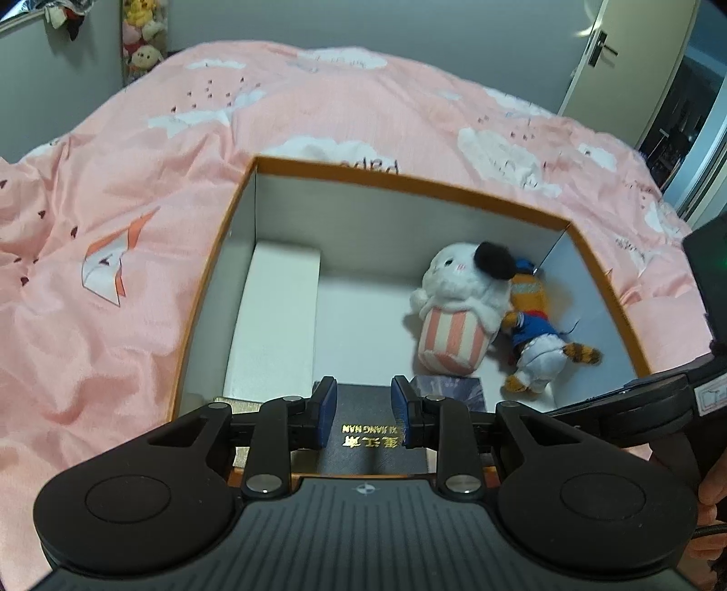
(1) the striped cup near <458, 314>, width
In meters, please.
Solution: 0.054 m.
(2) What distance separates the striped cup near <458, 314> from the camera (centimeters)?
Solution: 24.9 cm.
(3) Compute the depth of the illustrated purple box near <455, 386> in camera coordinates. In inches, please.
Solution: 9.6 in.
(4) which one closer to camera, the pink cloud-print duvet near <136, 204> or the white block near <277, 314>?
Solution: The white block.
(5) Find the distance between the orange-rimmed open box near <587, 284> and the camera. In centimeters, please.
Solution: 25.6 cm.
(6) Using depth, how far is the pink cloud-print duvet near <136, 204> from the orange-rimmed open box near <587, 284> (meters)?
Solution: 0.467 m.
